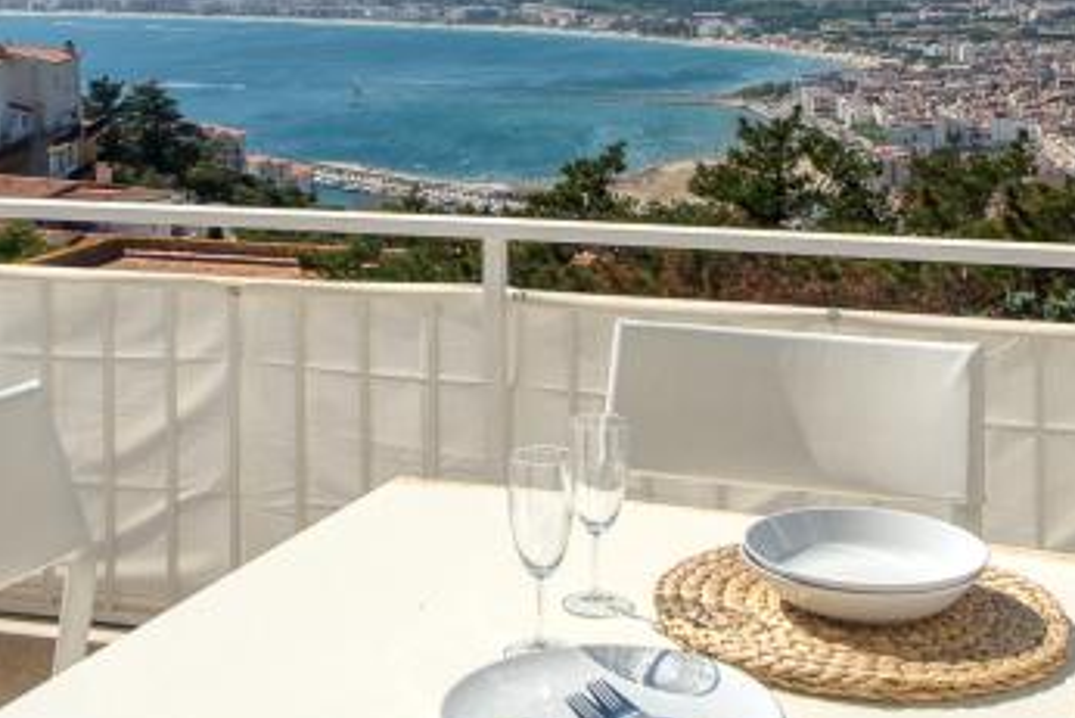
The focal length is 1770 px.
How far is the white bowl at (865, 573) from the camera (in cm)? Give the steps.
Edge pixels: (746, 563), (990, 563)
True size ≈ 22.9 cm
Size in the image = 990 − 746 = 244 px
Depth = focal length × true size / size in the image = 1770 × 22.9 / 244 = 166.1 cm
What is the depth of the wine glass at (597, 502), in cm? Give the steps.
Edge pixels: (594, 411), (598, 619)
True size ≈ 18.3 cm
Size in the image = √((598 − 594)² + (619 − 411)²) = 208 px
Depth = focal length × true size / size in the image = 1770 × 18.3 / 208 = 155.7 cm
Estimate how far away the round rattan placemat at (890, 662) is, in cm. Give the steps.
Edge pixels: (654, 615), (1074, 644)
True size ≈ 35.6 cm
Size in the image = √((1074 − 654)² + (644 − 615)²) = 421 px
Depth = focal length × true size / size in the image = 1770 × 35.6 / 421 = 149.7 cm
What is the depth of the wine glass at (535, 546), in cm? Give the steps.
Edge pixels: (539, 445), (539, 648)
True size ≈ 17.4 cm
Size in the image = 648 − 445 = 203 px
Depth = focal length × true size / size in the image = 1770 × 17.4 / 203 = 151.7 cm
